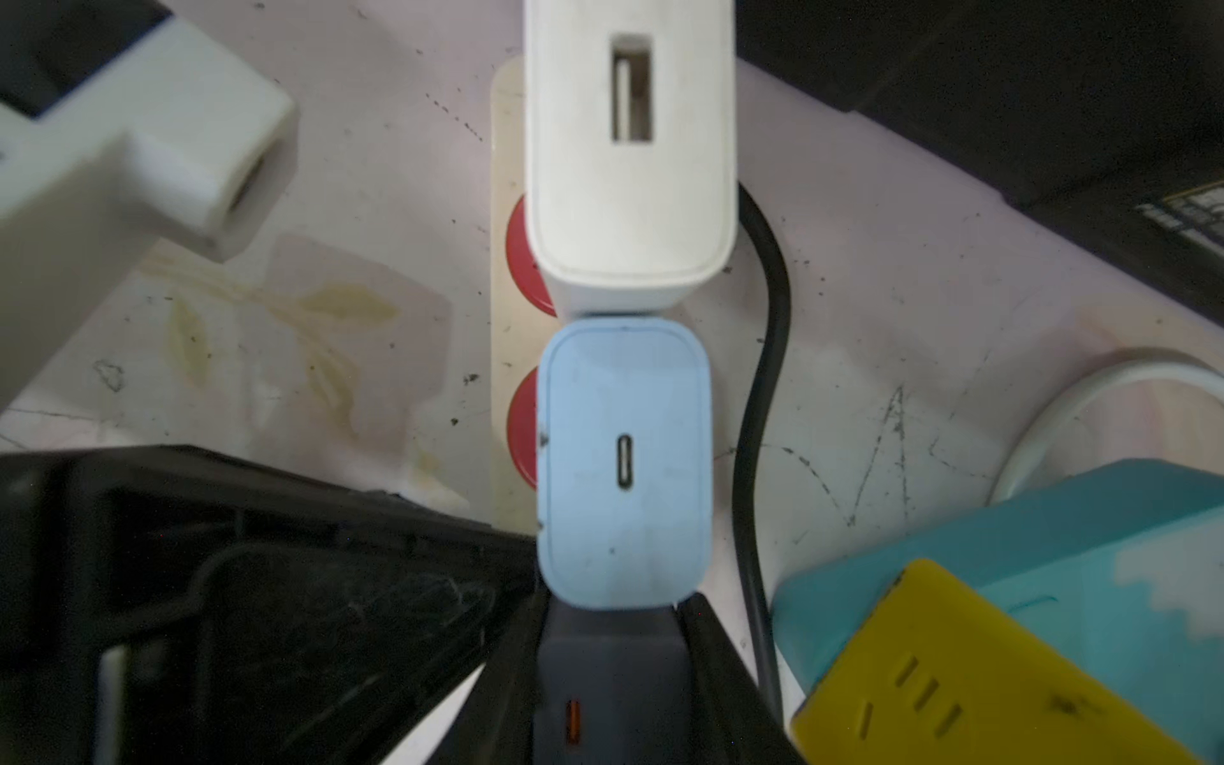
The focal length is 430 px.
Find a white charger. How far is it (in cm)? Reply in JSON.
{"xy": [631, 65], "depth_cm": 5.9}
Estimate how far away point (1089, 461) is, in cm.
16.1
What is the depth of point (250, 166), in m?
0.08
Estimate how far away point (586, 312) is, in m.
0.07
